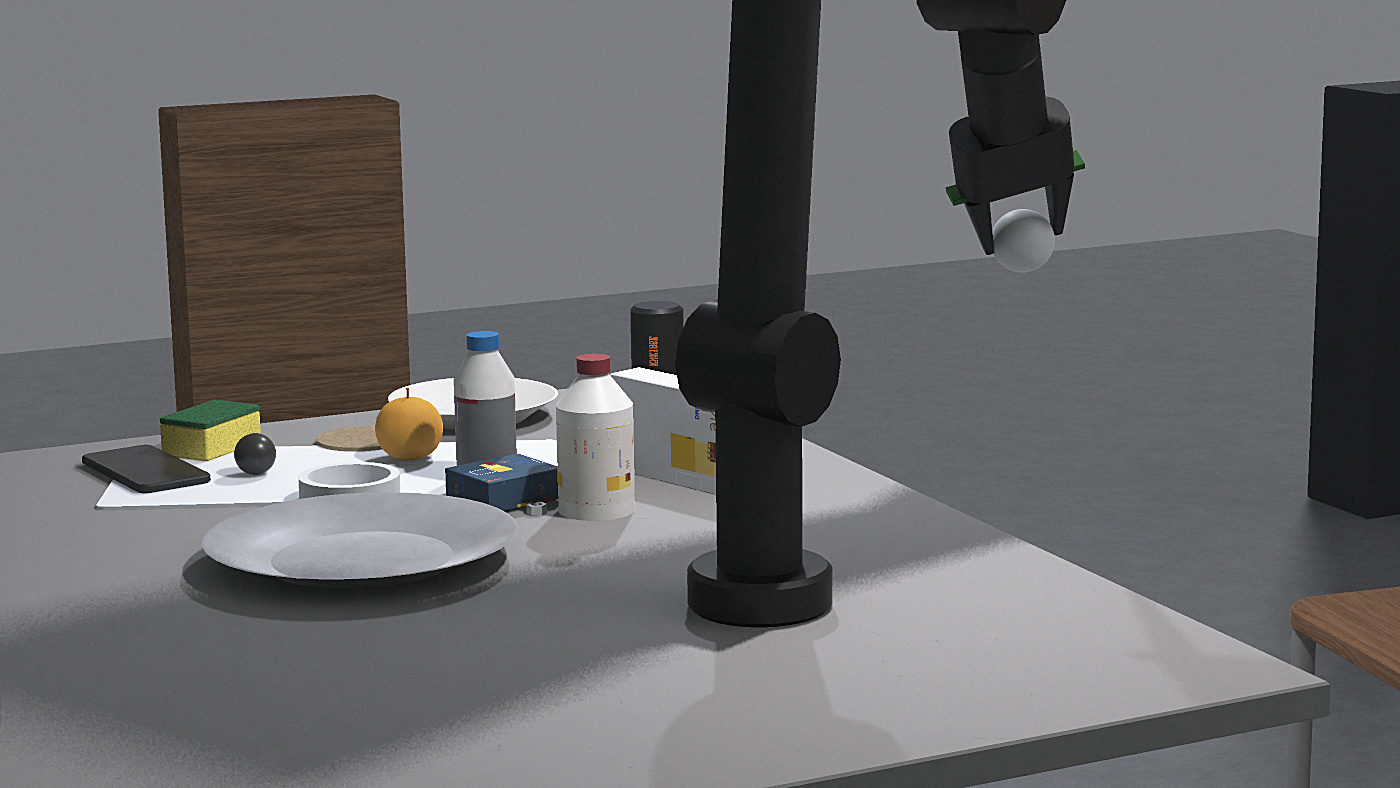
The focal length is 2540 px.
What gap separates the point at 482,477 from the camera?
229.3cm

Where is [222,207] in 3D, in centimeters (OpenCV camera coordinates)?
(-96.2, -37.6, 512.2)

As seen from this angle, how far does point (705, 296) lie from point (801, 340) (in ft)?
18.008

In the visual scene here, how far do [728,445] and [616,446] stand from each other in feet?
1.012

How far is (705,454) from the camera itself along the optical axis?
234.7 centimetres

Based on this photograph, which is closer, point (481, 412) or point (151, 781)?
point (151, 781)

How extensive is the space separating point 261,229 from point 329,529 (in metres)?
3.028

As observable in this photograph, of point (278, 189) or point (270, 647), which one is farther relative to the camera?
point (278, 189)

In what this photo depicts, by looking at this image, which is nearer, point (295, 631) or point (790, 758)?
point (790, 758)

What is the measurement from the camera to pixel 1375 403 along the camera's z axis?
496.9 centimetres

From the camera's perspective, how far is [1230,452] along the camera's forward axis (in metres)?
5.555

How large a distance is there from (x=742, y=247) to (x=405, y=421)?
0.617 meters

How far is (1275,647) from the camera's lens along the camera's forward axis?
4.270 meters

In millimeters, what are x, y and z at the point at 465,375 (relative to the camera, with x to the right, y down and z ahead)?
(-218, -17, 2362)

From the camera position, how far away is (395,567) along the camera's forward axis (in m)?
2.119

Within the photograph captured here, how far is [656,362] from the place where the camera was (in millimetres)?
2530

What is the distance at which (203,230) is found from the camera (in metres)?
5.115
